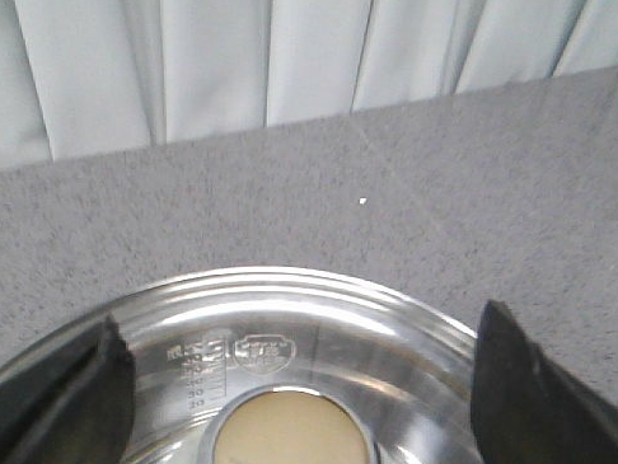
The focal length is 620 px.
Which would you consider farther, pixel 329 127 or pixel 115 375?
pixel 329 127

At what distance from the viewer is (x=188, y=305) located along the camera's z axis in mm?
259

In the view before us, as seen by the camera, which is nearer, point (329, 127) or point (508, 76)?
point (329, 127)

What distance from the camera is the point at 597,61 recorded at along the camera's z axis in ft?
2.418

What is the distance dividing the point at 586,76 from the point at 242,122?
1.378 feet

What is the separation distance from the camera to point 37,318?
0.415 m

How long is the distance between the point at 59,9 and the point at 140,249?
177 millimetres

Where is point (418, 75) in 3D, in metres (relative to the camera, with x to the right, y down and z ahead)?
(0.114, -0.161, 0.643)

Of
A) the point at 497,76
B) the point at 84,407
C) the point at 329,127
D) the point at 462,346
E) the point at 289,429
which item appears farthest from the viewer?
the point at 497,76

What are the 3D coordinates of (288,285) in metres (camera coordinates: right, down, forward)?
(-0.009, 0.023, 0.270)

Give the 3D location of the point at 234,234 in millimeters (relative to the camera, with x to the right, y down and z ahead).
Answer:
(-58, 2, 485)

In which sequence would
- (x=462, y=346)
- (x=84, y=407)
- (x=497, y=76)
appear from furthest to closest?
(x=497, y=76), (x=462, y=346), (x=84, y=407)

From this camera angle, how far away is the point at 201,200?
0.511m

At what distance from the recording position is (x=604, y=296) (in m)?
0.467

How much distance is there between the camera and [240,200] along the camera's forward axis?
20.30 inches

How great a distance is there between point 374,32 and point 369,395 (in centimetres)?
39.5

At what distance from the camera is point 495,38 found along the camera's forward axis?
643 millimetres

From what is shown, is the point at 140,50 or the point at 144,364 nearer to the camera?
the point at 144,364

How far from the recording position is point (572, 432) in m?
0.082

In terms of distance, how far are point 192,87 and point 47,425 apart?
1.595ft

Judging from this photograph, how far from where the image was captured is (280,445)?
0.501 feet

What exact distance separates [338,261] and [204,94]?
0.199 metres
